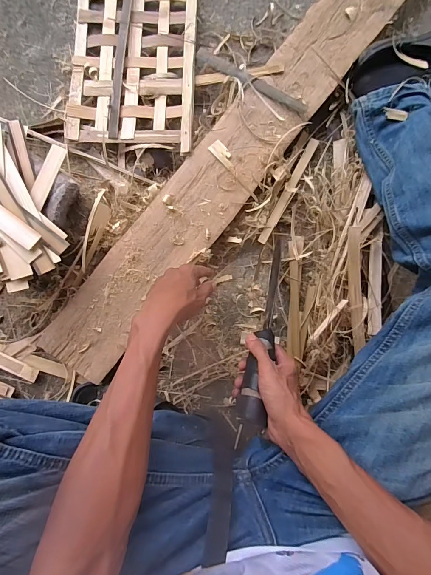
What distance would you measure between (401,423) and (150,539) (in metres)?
0.300

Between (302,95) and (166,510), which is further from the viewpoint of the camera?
(302,95)

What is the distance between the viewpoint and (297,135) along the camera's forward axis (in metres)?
0.590

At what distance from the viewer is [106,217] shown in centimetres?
56.9

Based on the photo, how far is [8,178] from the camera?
462 mm

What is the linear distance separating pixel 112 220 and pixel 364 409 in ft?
1.561

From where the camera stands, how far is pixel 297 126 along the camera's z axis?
1.882 feet

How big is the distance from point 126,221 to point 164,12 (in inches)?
15.88

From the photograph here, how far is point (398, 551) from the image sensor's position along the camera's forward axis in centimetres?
31.4

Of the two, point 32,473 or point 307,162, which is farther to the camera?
point 307,162

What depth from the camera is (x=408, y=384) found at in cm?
40.6

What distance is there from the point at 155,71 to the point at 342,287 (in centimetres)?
51.3

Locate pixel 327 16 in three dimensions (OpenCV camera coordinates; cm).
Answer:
(19.8, -48.1, 56.9)

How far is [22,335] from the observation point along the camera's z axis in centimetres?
58.2

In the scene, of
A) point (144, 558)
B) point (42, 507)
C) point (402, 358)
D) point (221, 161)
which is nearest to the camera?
point (42, 507)

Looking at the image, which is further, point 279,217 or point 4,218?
point 279,217

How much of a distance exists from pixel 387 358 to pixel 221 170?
38.4cm

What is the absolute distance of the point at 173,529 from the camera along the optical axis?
34.8 cm

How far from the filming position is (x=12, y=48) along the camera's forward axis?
579 millimetres

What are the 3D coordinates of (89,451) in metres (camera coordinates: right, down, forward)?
(-0.116, 0.149, 0.301)

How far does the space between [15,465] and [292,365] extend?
0.327 metres

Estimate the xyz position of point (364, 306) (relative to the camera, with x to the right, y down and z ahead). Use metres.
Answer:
(0.244, 0.030, 0.551)

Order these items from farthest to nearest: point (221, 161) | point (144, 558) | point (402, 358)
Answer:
point (221, 161), point (402, 358), point (144, 558)
